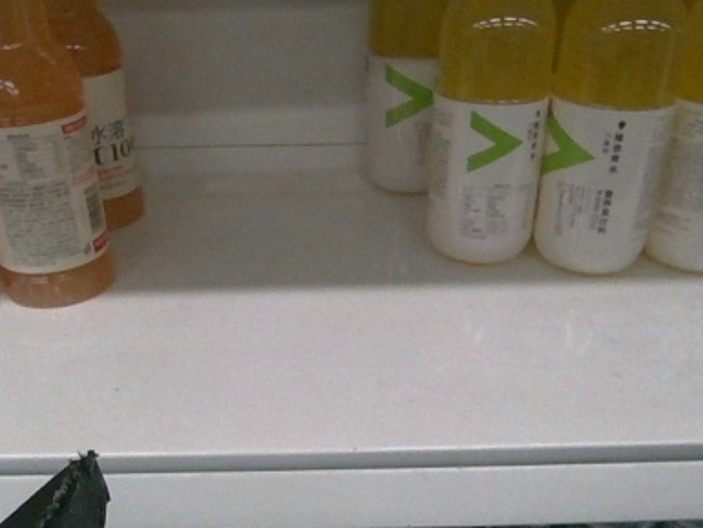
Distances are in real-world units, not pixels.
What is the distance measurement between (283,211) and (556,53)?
0.216 metres

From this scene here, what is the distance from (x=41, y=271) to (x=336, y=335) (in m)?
0.171

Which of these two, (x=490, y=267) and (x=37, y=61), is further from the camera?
(x=490, y=267)

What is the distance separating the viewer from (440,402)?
0.339 meters

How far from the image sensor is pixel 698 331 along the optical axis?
391 millimetres

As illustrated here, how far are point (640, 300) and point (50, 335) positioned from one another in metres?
0.329

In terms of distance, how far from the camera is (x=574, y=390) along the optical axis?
34.8 centimetres

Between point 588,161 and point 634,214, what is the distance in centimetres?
4.5

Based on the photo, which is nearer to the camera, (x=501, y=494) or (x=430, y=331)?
(x=501, y=494)

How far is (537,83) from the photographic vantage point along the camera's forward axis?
410 millimetres

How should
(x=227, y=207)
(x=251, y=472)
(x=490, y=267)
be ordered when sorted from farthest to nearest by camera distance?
(x=227, y=207)
(x=490, y=267)
(x=251, y=472)

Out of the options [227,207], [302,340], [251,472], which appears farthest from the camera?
[227,207]

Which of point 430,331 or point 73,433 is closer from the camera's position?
point 73,433

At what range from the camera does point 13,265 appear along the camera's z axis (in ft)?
1.335

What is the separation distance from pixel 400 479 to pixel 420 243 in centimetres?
20.9

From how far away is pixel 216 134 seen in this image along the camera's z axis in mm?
593

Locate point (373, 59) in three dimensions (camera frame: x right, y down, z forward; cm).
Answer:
(1.4, -13.7, 50.5)

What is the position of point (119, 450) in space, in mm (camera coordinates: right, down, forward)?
(-100, 81, 309)

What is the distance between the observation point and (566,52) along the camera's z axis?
1.330ft

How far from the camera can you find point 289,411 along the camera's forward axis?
33.3 cm

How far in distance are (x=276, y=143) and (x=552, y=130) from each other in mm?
251

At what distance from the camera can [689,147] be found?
0.418 m

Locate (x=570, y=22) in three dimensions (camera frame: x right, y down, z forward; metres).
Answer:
(0.116, -0.128, 0.402)
